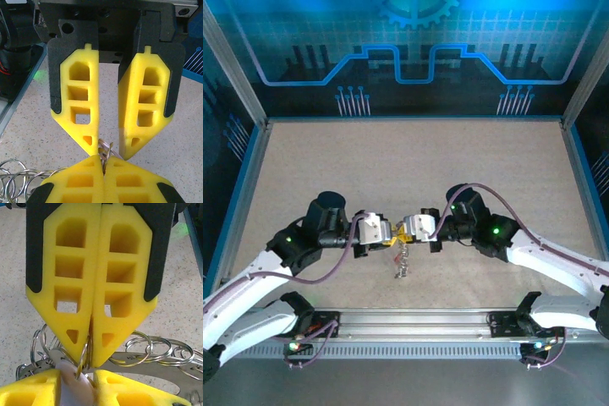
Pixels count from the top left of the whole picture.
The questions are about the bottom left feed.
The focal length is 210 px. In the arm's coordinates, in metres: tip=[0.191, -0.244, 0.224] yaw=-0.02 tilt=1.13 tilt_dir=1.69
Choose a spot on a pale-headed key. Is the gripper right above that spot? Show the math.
Pale-headed key: at (76, 398)
Where the gripper would land: (76, 380)
Error right in the image ≈ -0.002 m
Error up in the image ≈ -0.006 m
Image right, in the arm's axes = (cos(yaw), sin(yaw)) = (cos(-0.02), sin(-0.02)) = (1.000, -0.020)
Image up, in the arm's axes = (-sin(yaw), cos(yaw)) = (0.020, 1.000)
Move = error right × image right + error up × image up = -0.002 × (1.000, -0.020) + (-0.006) × (0.020, 1.000) = (-0.002, -0.006) m
Target = tip + move = (0.191, -0.244) + (-0.002, -0.006) = (0.189, -0.250) m
Distance to move = √((-0.002)² + (-0.006)²) = 0.006 m
Lined up (within 0.02 m)? 0.006 < 0.02, so yes
